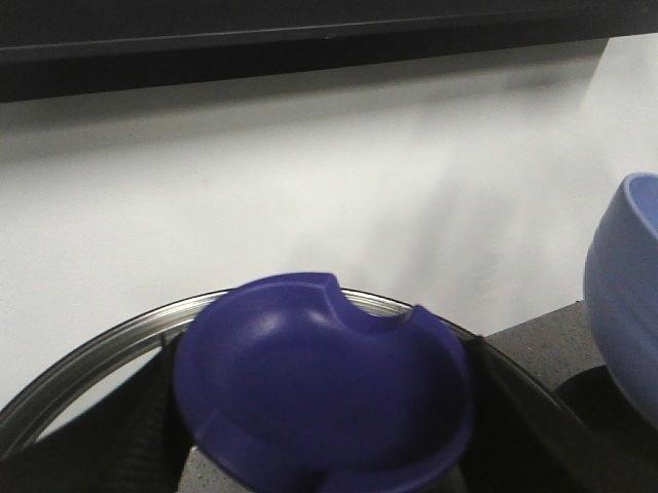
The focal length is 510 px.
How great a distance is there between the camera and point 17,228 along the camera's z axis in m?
0.30

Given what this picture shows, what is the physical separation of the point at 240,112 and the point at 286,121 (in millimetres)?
33

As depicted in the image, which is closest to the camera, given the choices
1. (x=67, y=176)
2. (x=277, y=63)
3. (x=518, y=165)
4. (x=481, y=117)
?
(x=277, y=63)

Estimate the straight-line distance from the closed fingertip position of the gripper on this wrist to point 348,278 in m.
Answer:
0.31

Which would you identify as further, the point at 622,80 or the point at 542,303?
the point at 542,303

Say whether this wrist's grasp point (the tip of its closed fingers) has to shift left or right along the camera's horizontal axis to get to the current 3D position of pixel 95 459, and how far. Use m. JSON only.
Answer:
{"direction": "left", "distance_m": 0.029}

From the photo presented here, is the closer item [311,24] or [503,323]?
[311,24]

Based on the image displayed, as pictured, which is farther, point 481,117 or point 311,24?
point 481,117

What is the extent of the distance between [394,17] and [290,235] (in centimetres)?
17.4

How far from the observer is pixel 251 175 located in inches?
13.82

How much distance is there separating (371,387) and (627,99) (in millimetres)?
492

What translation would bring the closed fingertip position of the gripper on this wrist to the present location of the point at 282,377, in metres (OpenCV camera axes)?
(-0.010, -0.001, -0.009)

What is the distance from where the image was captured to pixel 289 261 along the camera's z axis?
394 millimetres

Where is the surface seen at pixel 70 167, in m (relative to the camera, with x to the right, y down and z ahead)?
(-0.151, -0.034, 0.298)

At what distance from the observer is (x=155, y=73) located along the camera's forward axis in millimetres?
239

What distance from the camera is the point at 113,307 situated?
1.130 feet

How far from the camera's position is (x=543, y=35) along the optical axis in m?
0.33

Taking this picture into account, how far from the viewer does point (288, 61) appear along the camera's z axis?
0.862 ft

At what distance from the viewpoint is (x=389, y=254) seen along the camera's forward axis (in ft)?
1.43

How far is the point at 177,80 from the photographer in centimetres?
24.7

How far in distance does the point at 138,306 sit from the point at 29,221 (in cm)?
9.0

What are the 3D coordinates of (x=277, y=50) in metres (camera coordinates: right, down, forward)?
(-0.026, -0.088, 0.255)

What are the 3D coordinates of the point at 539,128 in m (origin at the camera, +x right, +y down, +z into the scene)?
(0.186, -0.086, 0.452)

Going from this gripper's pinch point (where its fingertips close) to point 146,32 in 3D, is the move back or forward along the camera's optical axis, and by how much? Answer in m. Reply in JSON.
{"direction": "forward", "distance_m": 0.115}

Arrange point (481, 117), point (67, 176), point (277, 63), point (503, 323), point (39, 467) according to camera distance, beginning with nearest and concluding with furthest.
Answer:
point (39, 467) → point (277, 63) → point (67, 176) → point (481, 117) → point (503, 323)

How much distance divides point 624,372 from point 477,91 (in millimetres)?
273

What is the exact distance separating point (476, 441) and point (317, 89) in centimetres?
28.7
